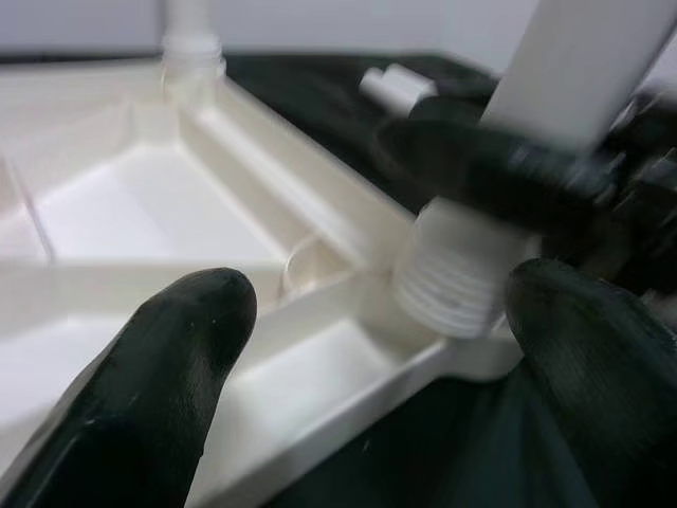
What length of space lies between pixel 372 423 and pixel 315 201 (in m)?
0.126

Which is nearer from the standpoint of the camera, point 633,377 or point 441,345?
point 633,377

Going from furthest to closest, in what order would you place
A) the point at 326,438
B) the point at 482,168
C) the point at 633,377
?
the point at 326,438, the point at 482,168, the point at 633,377

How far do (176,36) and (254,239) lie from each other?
180mm

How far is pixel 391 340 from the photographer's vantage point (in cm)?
20.8

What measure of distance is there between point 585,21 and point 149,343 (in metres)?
0.131

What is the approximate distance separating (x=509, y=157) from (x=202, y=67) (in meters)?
0.268

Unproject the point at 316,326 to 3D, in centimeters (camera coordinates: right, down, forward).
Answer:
(-1.2, 3.5, 20.2)

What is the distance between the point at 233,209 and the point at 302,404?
0.427 ft

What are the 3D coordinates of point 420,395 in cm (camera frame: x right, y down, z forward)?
(3.5, 6.6, 19.7)

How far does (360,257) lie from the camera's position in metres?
0.223

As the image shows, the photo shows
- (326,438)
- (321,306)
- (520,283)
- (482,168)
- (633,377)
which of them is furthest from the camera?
(321,306)

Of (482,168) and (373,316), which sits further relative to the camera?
(373,316)

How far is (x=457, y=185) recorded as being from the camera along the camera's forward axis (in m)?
0.121

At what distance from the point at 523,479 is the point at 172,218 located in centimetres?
21.4

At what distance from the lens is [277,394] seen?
0.579 ft

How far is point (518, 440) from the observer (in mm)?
188

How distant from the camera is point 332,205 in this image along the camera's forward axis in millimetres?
254

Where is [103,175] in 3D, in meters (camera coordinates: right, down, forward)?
(-0.146, -0.047, 0.260)

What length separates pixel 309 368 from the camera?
18.9 centimetres

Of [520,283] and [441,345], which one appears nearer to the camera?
[520,283]

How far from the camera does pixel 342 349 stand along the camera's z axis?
200 millimetres

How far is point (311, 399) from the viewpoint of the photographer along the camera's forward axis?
0.580 feet
